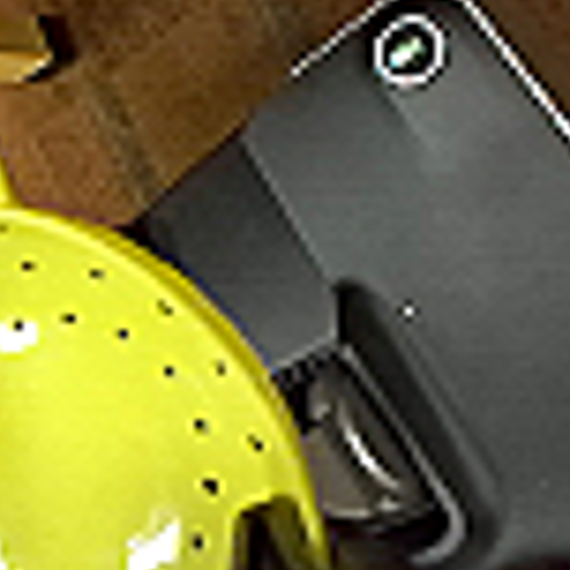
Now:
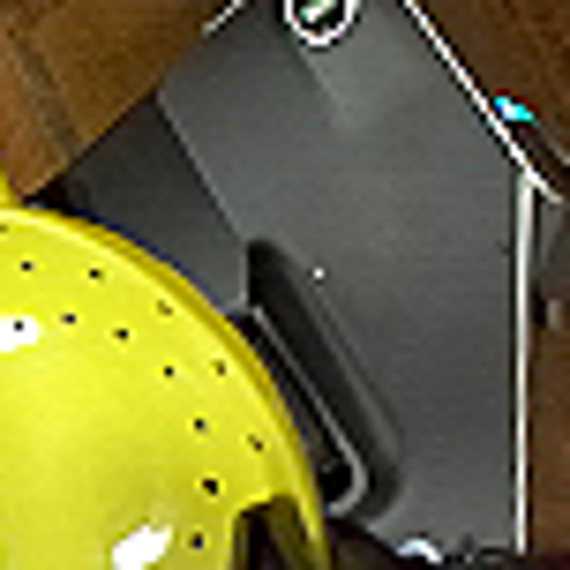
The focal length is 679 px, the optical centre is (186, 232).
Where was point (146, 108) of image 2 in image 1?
[228, 147]
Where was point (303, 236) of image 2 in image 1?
[392, 274]
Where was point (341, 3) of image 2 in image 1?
[430, 48]
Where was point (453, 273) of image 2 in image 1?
[552, 315]
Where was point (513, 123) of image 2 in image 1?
out of view
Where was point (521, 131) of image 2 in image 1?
out of view
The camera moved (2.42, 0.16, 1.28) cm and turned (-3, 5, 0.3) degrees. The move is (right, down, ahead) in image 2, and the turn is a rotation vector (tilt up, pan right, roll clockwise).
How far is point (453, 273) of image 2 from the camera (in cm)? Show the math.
Match in image 1: (552, 315)
Lens distortion: small
With the camera's turn undone = (552, 315) rotated by (3, -5, -0.3) degrees = (478, 275)
Parallax in x = 478 - 453 = 25 px
Pixels from centre = 478 - 186 = 292 px
Depth = (focal length * move right - pixels from centre * move ahead) / parallax = (679 * 2.42 - 292 * 1.28) / 25 = (1643.18 - 373.76) / 25 = 1269.42 / 25 = 50.8 cm
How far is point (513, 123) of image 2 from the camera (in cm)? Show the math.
Match in image 1: out of view, so can't triangulate
Depth ~ 50.1 cm
